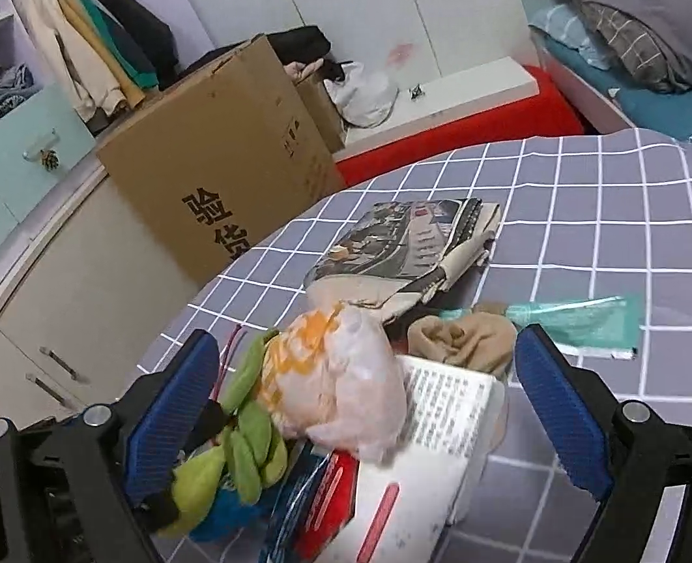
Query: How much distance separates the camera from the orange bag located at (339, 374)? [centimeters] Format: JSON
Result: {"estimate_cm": 13.0}
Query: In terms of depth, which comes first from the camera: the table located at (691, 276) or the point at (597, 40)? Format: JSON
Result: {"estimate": "table located at (691, 276)"}
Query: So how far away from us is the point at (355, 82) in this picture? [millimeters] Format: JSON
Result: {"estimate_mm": 1176}
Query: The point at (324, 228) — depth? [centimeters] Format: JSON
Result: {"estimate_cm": 35.0}
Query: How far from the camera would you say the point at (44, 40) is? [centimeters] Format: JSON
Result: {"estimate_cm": 73.9}
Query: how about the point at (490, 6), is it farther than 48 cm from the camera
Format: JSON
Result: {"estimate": true}
